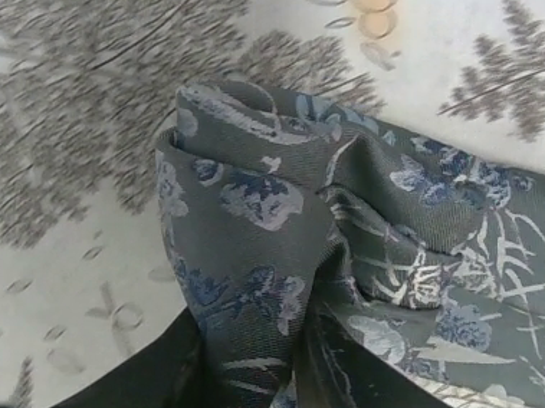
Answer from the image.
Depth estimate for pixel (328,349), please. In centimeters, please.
I'd estimate 10.2 centimeters.

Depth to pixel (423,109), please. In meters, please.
Somewhere near 0.164 meters.

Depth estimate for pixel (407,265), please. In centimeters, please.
About 15.1 centimeters.

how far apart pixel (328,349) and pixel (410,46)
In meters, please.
It comes to 0.092 meters.

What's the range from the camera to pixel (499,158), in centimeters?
Looks like 16.7 centimeters.

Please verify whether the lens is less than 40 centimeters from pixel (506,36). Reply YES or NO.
YES.

